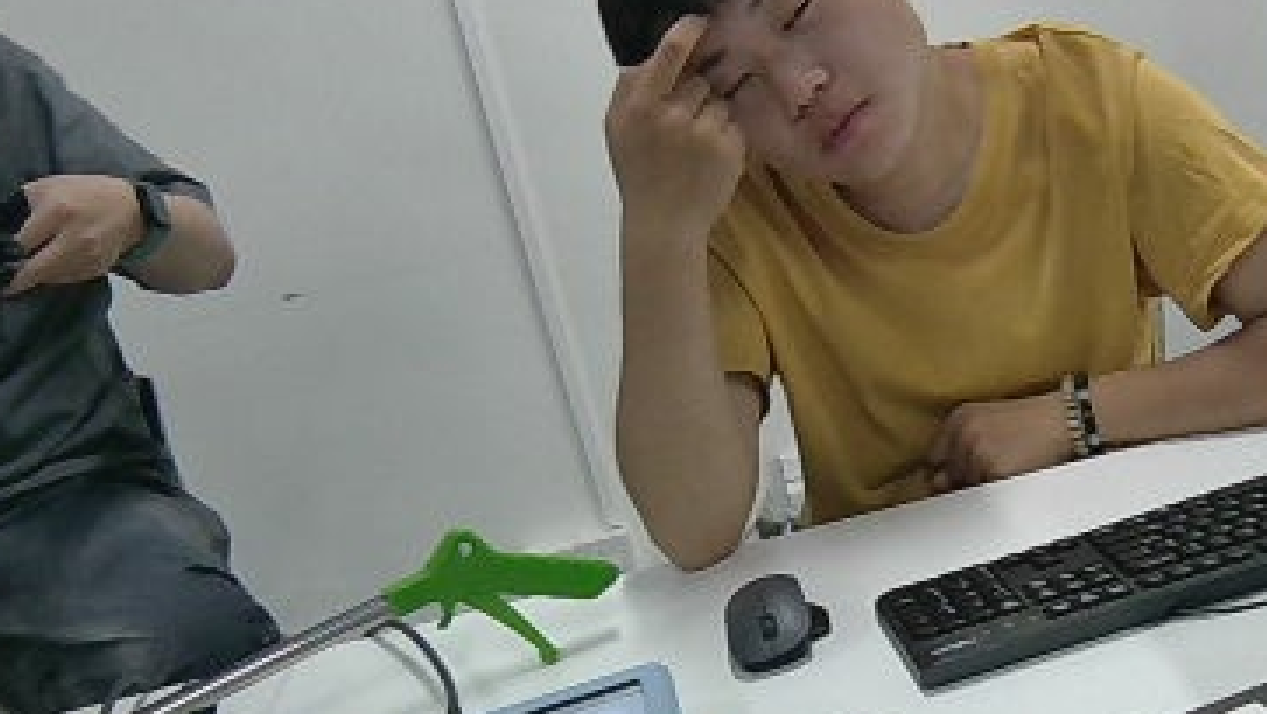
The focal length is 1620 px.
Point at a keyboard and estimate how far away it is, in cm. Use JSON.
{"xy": [1219, 544], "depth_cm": 105.7}
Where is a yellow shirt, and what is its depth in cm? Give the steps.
Location: (1118, 194)
Edges: (760, 376), (1216, 116)
Apparent size = sqrt((1216 - 760)^2 + (376 - 116)^2) = 525 px
True size: about 42.2 cm
Depth = focal length * true size / apparent size = 1620 * 42.2 / 525 = 130.2 cm
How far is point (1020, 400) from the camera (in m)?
1.331
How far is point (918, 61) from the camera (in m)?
1.201
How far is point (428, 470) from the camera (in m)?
2.505
